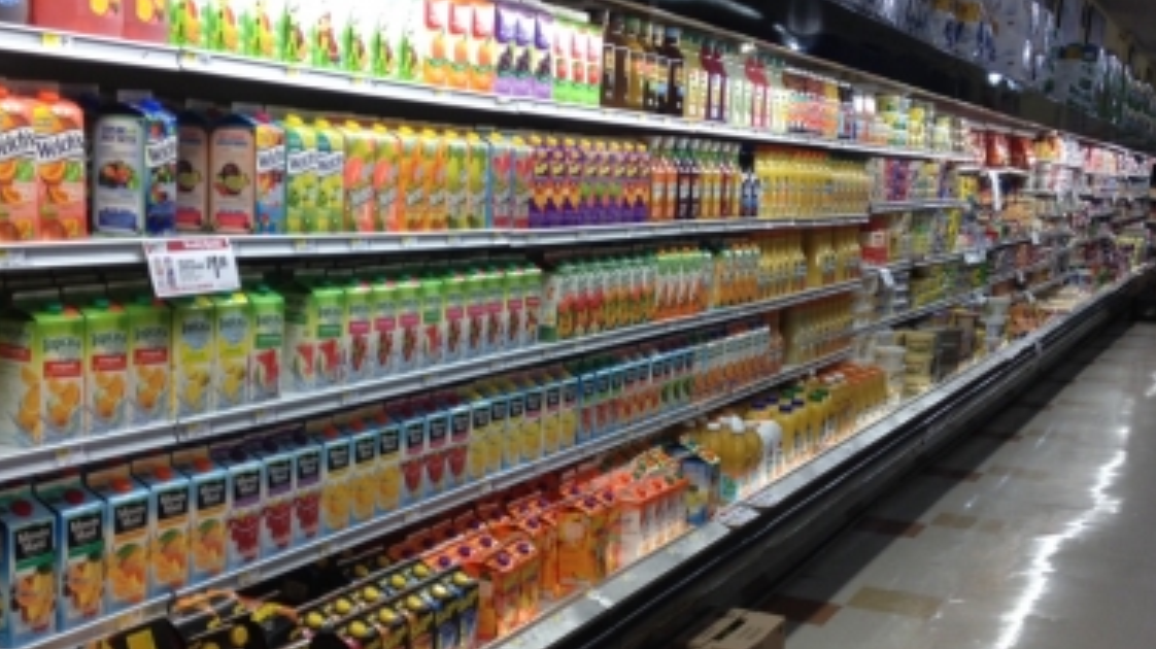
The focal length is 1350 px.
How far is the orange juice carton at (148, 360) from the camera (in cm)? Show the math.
Endpoints: (146, 297), (150, 422)
Real size: about 23.6 cm
Size in the image = sqrt((150 - 146)^2 + (422 - 297)^2) = 125 px
Depth = focal length * real size / size in the image = 1350 * 23.6 / 125 = 254.9 cm
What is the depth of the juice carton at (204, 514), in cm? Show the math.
Endpoints: (197, 448), (215, 575)
Real size: about 25.9 cm
Size in the image = sqrt((215 - 197)^2 + (575 - 448)^2) = 128 px
Depth = focal length * real size / size in the image = 1350 * 25.9 / 128 = 273.2 cm
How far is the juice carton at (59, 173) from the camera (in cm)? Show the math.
Endpoints: (56, 92), (65, 239)
Real size: about 25.1 cm
Size in the image = sqrt((65 - 56)^2 + (239 - 92)^2) = 147 px
Depth = focal length * real size / size in the image = 1350 * 25.1 / 147 = 230.5 cm
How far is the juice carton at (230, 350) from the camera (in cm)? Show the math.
Endpoints: (232, 294), (233, 406)
Real size: about 22.9 cm
Size in the image = sqrt((233 - 232)^2 + (406 - 294)^2) = 112 px
Depth = focal length * real size / size in the image = 1350 * 22.9 / 112 = 276.0 cm
